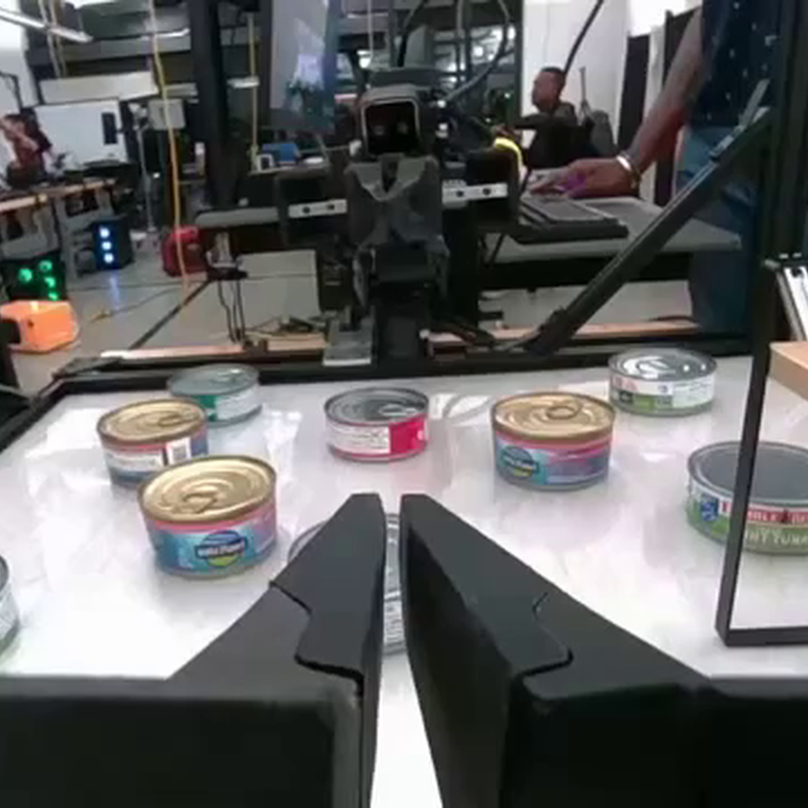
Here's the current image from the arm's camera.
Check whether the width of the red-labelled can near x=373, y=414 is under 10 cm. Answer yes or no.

Yes

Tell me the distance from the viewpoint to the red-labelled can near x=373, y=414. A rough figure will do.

The depth is 57 cm.

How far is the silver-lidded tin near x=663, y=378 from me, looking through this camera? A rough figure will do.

About 60 cm from the camera.

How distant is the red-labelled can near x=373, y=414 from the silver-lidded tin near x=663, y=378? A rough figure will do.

approx 25 cm

